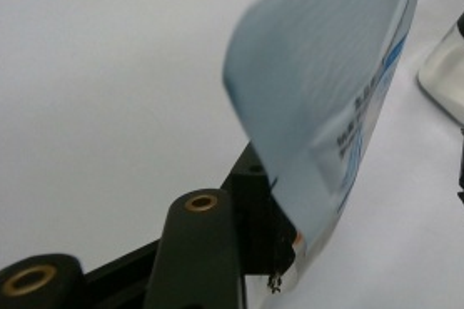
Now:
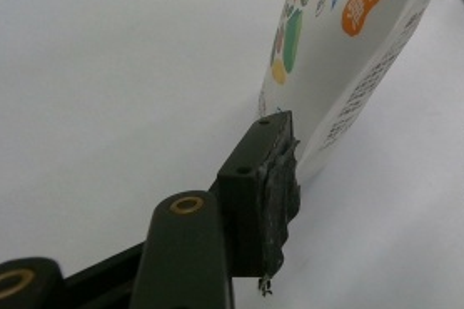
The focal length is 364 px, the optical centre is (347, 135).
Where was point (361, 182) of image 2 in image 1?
[337, 278]
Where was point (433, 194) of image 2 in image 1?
[398, 278]
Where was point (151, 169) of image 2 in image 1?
hidden
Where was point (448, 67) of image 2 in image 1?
[407, 156]
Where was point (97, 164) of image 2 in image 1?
hidden
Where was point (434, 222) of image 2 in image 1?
[401, 304]
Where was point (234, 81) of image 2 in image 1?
hidden
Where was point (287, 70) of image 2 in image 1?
hidden
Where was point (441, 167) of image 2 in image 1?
[405, 252]
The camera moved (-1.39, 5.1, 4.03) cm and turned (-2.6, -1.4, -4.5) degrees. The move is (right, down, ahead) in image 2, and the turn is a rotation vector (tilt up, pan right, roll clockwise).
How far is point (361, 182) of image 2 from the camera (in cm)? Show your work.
Same point in image 1: (337, 278)
Lens distortion: small
Corrected for the turn = (337, 278) rotated by (2.6, 1.4, 4.5) degrees = (336, 258)
Shift in y = 258 − 182 = 76 px
Pixels from centre = 258 − 135 = 123 px
Depth = (focal length × move down − pixels from centre × move ahead) ÷ shift = (364 × 5.1 − 123 × 4.03) ÷ 76 = (1856.4 − 495.69) ÷ 76 = 1360.71 ÷ 76 = 17.9 cm
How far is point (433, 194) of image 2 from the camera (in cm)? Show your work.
Same point in image 1: (398, 278)
Lens distortion: small
Corrected for the turn = (398, 278) rotated by (2.6, 1.4, 4.5) degrees = (396, 264)
Shift in y = 264 − 194 = 70 px
Pixels from centre = 264 − 135 = 129 px
Depth = (focal length × move down − pixels from centre × move ahead) ÷ shift = (364 × 5.1 − 129 × 4.03) ÷ 70 = (1856.4 − 519.87) ÷ 70 = 1336.53 ÷ 70 = 19.1 cm
